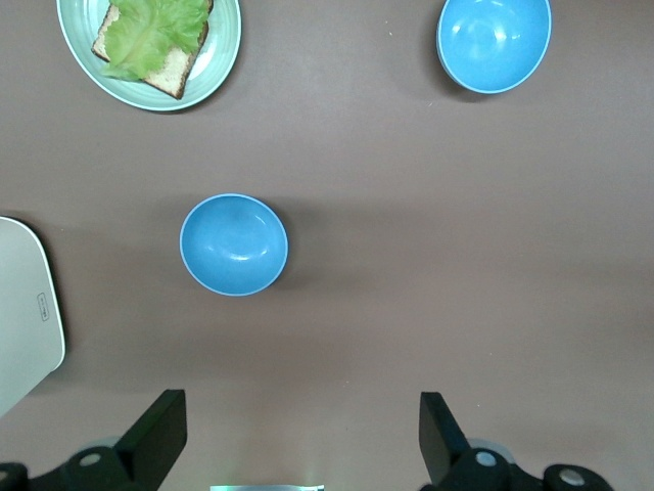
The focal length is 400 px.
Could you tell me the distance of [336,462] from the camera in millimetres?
670

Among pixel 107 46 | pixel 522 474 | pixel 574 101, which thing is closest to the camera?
pixel 522 474

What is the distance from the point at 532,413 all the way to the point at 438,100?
54.0 cm

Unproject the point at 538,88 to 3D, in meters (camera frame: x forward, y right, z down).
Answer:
(0.519, 0.274, -0.213)

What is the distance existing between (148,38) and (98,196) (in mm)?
210

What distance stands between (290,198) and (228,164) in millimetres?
93

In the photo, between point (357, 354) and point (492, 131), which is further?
point (357, 354)

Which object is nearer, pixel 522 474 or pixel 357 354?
pixel 522 474

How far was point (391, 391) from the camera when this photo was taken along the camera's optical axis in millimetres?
637

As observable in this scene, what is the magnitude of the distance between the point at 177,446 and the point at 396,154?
45.9 cm

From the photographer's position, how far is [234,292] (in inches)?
20.17

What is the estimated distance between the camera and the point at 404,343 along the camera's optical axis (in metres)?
0.613

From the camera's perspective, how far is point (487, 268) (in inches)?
23.13

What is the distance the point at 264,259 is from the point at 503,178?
0.349 meters

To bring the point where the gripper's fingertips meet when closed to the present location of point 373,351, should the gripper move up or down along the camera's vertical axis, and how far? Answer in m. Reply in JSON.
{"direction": "down", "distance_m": 0.095}

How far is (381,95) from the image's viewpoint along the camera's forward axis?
1.663ft

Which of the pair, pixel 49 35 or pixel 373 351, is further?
pixel 373 351

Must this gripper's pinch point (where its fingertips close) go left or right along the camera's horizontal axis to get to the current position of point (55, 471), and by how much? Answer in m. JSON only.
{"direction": "left", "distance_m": 0.064}

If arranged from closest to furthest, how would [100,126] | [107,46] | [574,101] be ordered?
[107,46]
[100,126]
[574,101]

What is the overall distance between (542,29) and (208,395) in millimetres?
673

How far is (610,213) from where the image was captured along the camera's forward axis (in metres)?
0.577

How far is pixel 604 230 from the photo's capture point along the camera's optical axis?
584 mm

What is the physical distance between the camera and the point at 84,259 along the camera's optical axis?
53.8 cm

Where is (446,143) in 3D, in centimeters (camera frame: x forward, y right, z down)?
(53.1, 15.6, -14.3)

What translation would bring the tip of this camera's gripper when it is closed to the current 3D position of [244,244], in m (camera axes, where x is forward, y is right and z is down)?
(0.370, -0.105, -0.069)

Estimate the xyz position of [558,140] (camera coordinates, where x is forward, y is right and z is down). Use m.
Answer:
(0.541, 0.314, -0.150)

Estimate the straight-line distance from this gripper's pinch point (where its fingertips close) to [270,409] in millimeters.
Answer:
511
